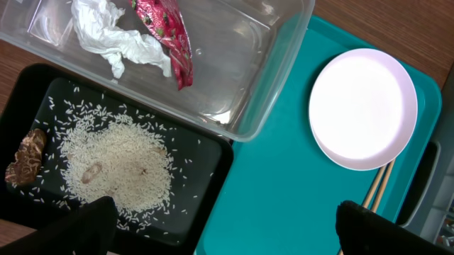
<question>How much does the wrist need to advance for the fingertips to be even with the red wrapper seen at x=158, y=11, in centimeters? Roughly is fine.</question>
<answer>Roughly 24 centimeters ahead of the tips.</answer>
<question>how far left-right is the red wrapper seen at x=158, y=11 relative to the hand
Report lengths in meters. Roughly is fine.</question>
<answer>I'd say 0.09 meters to the left.</answer>
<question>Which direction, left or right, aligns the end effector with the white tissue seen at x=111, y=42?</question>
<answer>left</answer>
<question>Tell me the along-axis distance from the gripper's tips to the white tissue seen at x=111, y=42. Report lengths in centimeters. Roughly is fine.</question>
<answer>Approximately 22 centimeters.</answer>
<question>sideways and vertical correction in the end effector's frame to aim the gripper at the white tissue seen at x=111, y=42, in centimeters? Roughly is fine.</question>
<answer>Go 14 centimeters to the left and 4 centimeters up.</answer>
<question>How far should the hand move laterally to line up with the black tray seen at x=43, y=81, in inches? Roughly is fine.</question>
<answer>About 9 inches to the left, I think.</answer>
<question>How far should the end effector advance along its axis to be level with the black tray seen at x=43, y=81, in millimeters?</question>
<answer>Approx. 216 millimeters.</answer>
